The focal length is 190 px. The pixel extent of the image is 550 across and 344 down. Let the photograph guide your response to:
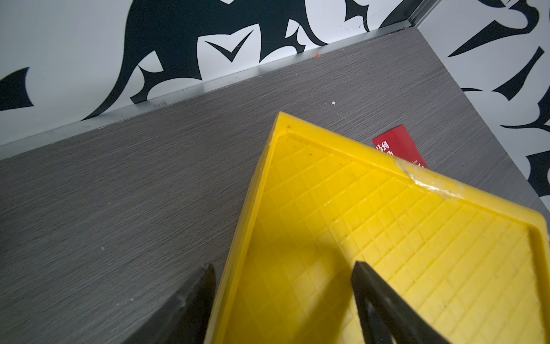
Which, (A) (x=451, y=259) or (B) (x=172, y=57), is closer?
(A) (x=451, y=259)

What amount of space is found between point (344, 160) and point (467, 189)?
0.084 metres

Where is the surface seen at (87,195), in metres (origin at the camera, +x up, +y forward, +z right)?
(-0.039, 0.265, -0.266)

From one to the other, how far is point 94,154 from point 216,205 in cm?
18.9

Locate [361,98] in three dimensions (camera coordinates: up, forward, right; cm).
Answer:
(14.2, 43.2, 18.2)

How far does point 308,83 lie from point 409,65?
309 mm

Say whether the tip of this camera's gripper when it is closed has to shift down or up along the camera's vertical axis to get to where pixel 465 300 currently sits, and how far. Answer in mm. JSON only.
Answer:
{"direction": "down", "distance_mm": 19}

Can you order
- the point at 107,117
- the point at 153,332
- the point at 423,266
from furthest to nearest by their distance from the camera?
the point at 107,117 → the point at 423,266 → the point at 153,332

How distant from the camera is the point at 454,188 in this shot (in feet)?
0.395

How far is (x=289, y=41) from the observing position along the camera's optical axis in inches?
15.90

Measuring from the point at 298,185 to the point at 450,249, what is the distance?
96mm

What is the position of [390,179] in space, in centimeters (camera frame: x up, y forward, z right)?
(-0.8, 11.7, 6.7)

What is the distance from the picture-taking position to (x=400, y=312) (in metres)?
0.062

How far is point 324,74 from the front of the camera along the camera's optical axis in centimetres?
42.6

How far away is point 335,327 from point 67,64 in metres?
0.365

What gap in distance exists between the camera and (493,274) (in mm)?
115

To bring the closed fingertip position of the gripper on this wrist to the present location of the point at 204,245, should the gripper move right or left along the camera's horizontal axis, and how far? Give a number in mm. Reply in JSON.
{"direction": "left", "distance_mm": 110}

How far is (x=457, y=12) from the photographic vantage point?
52.8 cm

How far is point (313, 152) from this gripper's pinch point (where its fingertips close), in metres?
0.062

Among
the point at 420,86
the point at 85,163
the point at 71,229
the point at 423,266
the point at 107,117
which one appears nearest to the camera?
the point at 423,266

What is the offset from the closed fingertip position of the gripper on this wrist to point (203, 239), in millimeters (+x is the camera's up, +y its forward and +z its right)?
(-52, 186, -112)

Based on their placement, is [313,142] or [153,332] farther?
[313,142]

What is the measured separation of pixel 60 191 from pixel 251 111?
0.293m

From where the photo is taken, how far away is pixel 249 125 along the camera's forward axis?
0.350 metres

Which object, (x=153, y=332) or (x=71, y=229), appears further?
(x=71, y=229)

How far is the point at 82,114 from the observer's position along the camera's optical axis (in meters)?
0.294

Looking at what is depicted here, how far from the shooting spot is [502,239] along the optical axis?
0.407 feet
